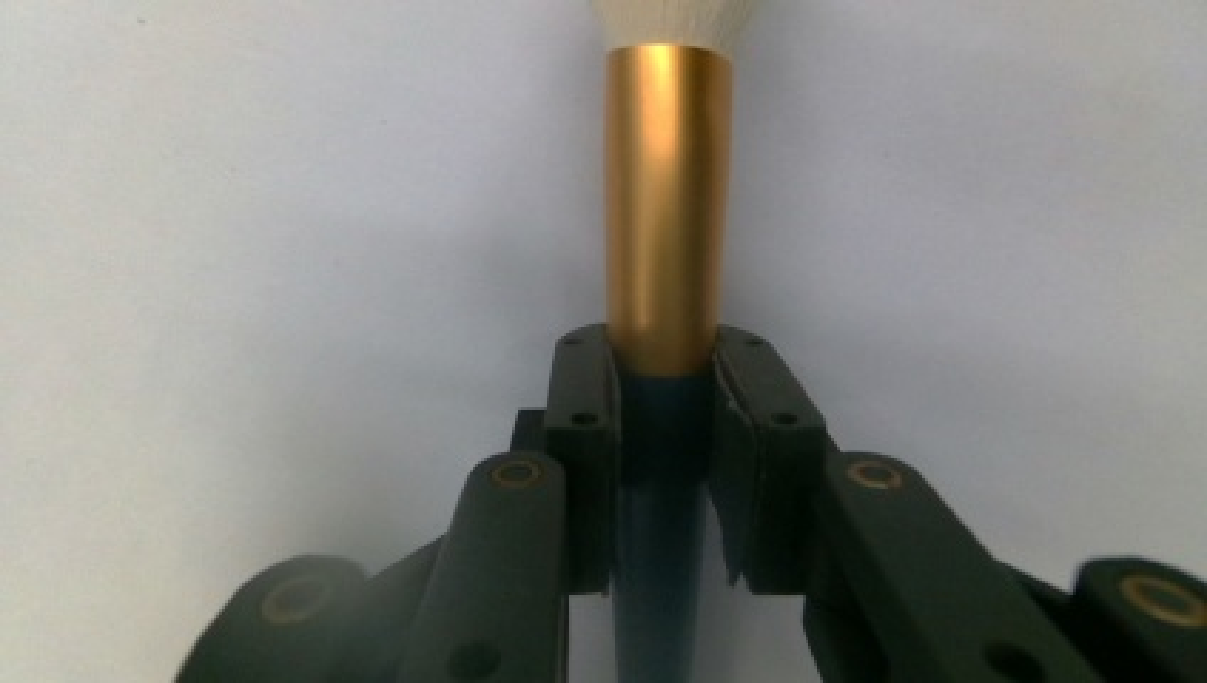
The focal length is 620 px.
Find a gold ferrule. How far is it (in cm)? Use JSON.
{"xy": [667, 78], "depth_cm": 7.1}
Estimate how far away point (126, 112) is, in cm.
11.6
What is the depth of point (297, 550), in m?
0.122
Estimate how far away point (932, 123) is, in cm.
11.3
